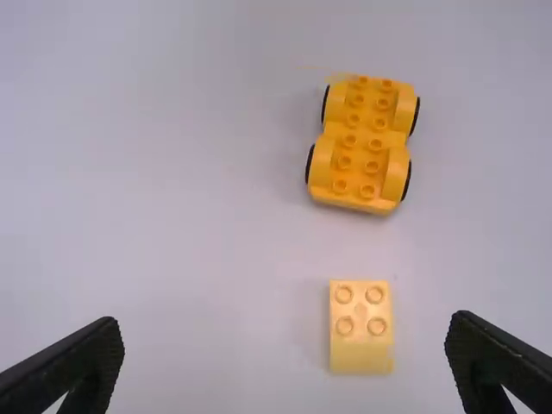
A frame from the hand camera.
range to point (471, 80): 24.8 centimeters.
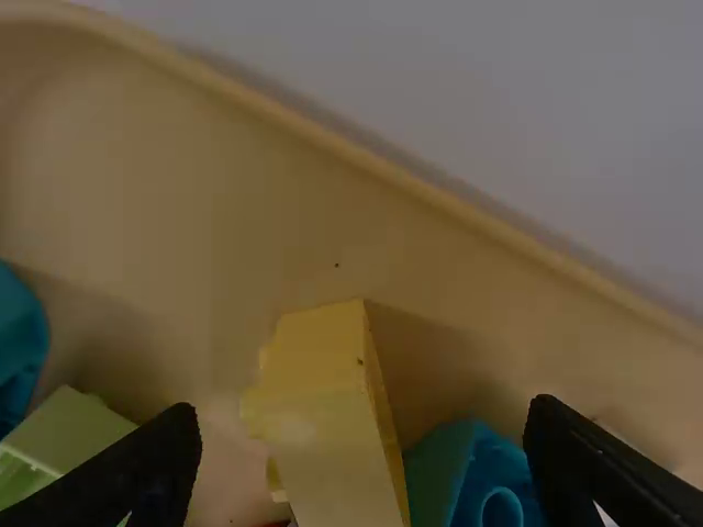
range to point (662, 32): 8.6 centimeters.
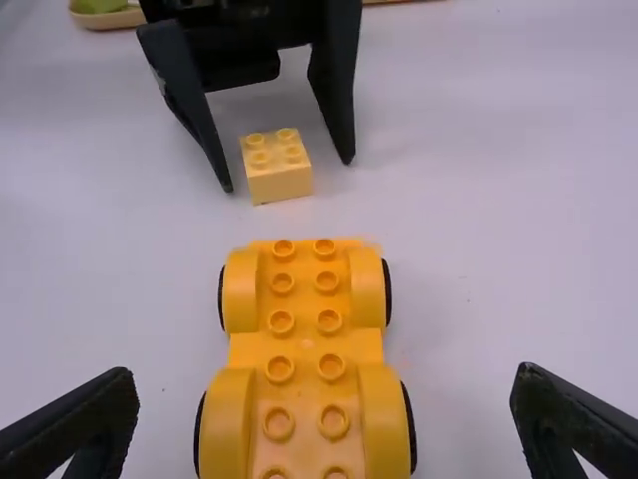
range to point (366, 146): 23.2 centimeters.
